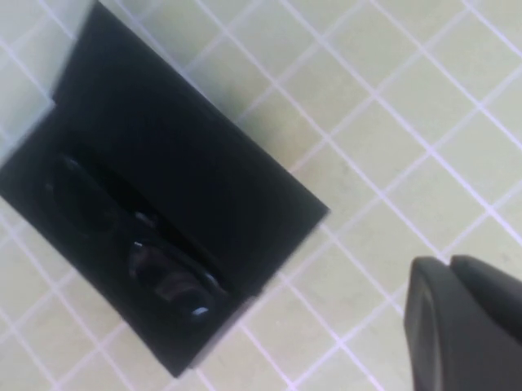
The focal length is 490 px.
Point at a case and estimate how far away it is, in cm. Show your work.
Location: (188, 171)
Opposite edges: (50, 111), (256, 297)
Size in pixels = sqrt((256 - 50)^2 + (297 - 111)^2) = 278 px
Real size: about 16.9 cm
Distance = focal length * real size / size in pixels = 490 * 16.9 / 278 = 29.8 cm
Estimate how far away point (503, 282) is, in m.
0.101
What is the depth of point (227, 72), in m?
0.345
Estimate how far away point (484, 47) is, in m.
0.325
